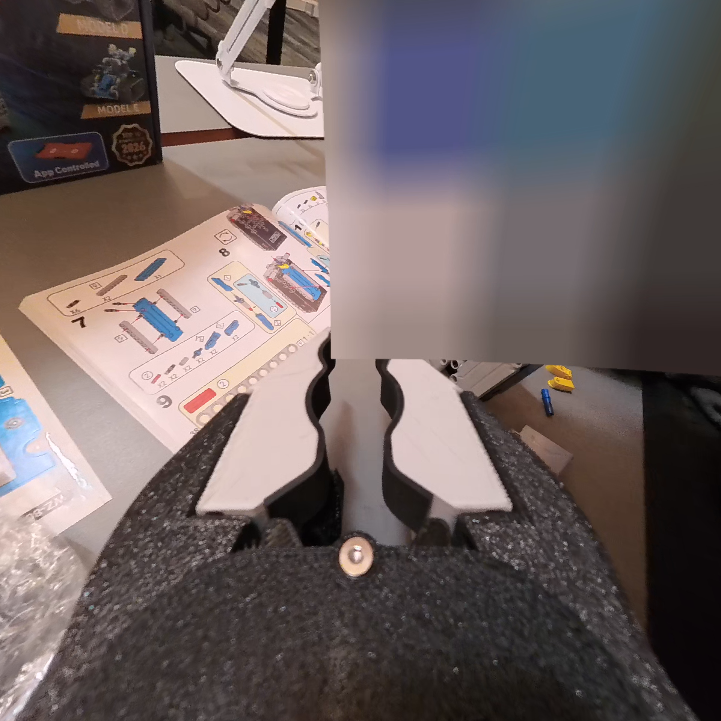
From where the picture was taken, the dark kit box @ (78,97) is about 0.19 m away.
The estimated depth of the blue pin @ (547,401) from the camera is 0.25 m.
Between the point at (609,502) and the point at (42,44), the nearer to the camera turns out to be the point at (42,44).
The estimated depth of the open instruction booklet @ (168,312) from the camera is 0.18 m.
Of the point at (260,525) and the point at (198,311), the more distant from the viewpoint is the point at (198,311).
